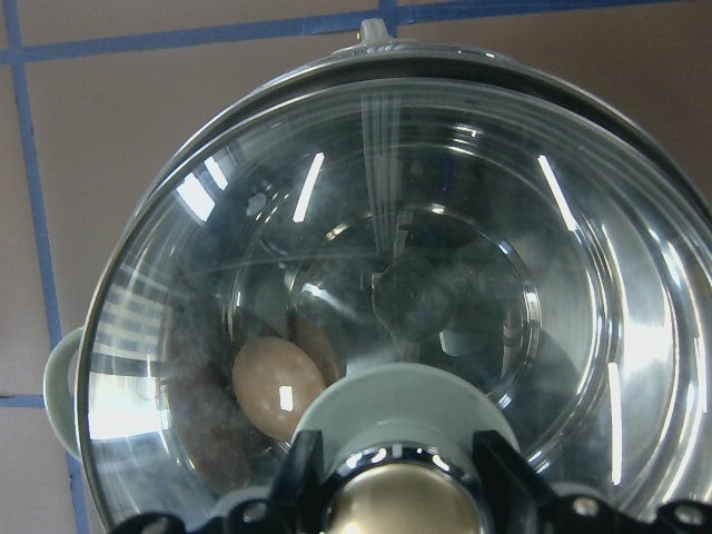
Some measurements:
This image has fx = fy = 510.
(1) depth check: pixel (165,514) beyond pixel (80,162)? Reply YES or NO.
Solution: NO
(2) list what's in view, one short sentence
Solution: A metal pot with a glass lid, a brown egg seen through the lid, a knob between dark gripper fingers, and blue tape lines on a brown surface.
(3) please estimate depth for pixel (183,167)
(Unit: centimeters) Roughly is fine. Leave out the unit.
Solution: 18
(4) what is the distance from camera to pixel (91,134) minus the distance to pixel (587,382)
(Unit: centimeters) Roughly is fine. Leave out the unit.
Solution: 7
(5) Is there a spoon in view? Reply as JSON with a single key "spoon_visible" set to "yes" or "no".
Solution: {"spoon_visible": "no"}
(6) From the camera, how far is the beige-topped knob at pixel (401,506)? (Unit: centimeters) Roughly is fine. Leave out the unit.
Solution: 12
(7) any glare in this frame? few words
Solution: Yes, bright light reflections on the glass and metal.
